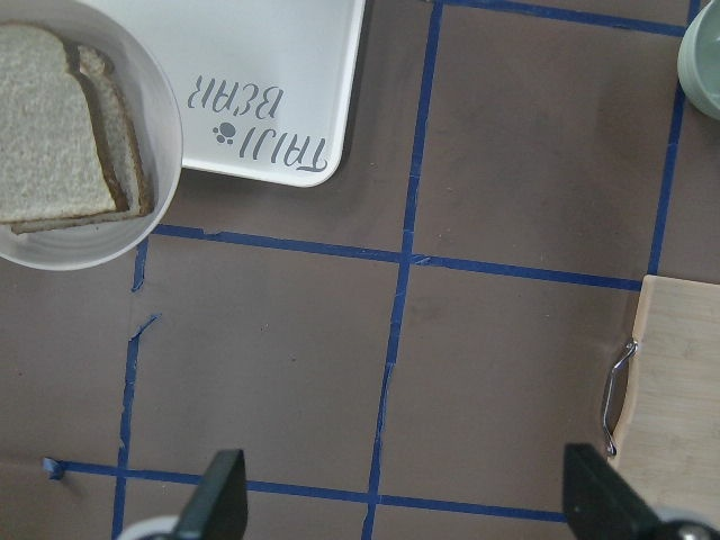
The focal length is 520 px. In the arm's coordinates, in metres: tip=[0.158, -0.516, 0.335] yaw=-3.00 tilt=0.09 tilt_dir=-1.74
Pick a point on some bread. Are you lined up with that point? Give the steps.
Bread: pixel (56, 163)
Where the gripper would land: (367, 321)
Error right in the picture ≈ -0.202 m
Error up in the picture ≈ 0.125 m
Picture right, in the arm's axes = (cos(yaw), sin(yaw)) = (cos(-3.00), sin(-3.00)) = (-0.990, -0.141)
Picture up, in the arm's axes = (-sin(yaw), cos(yaw)) = (0.141, -0.990)
Move = error right × picture right + error up × picture up = -0.202 × (-0.990, -0.141) + 0.125 × (0.141, -0.990) = (0.218, -0.095) m
New position = tip + move = (0.158, -0.516) + (0.218, -0.095) = (0.376, -0.611) m
Distance to move = √(0.218² + (-0.095)²) = 0.238 m
Lined up (within 0.02 m)? 0.238 ≥ 0.02, so no
